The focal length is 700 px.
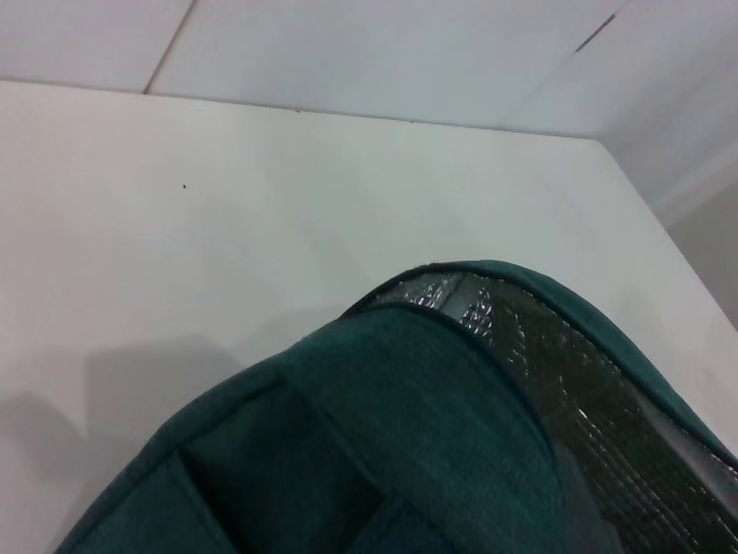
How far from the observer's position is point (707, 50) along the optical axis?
30.67 inches

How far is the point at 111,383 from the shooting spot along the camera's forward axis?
31.1 centimetres

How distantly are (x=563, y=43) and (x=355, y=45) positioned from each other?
0.226 metres

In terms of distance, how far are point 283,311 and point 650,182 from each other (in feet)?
3.208

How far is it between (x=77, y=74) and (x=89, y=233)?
98 mm

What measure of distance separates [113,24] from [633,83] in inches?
23.09

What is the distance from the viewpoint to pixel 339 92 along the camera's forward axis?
0.517 metres

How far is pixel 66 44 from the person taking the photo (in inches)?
14.22

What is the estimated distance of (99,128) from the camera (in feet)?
1.271

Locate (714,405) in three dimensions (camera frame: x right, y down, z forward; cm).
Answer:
(33.0, 11.7, 66.5)

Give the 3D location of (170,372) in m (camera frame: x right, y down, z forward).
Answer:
(-0.090, 0.043, 0.333)

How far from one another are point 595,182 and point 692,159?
501 millimetres

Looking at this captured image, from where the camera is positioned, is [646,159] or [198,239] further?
[646,159]

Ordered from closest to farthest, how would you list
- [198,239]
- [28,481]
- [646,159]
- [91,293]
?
[28,481] → [91,293] → [198,239] → [646,159]

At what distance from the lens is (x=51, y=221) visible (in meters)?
0.338

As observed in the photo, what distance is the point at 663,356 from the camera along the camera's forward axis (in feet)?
2.160

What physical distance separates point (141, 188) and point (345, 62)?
180 millimetres

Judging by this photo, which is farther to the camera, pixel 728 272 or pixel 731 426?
pixel 728 272

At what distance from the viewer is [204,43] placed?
16.00 inches

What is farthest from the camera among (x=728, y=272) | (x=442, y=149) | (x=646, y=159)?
(x=728, y=272)

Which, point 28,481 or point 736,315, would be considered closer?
point 28,481

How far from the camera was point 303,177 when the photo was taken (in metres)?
0.475

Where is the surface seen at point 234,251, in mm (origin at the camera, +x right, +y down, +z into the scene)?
(-73, -17, 401)
